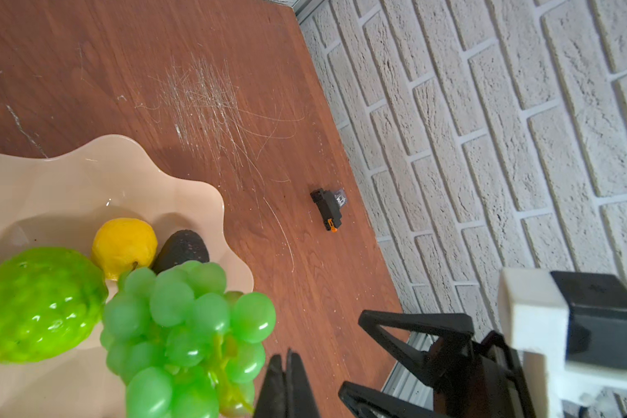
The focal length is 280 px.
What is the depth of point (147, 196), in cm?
28.2
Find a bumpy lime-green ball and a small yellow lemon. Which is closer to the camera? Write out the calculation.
Bumpy lime-green ball: at (40, 298), depth ~ 18.4 cm
Small yellow lemon: at (124, 243), depth ~ 24.2 cm
Depths: 18.4 < 24.2
Answer: bumpy lime-green ball
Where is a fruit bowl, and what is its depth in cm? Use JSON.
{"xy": [7, 204], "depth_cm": 20.9}
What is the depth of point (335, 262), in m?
0.510
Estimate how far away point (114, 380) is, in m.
0.247
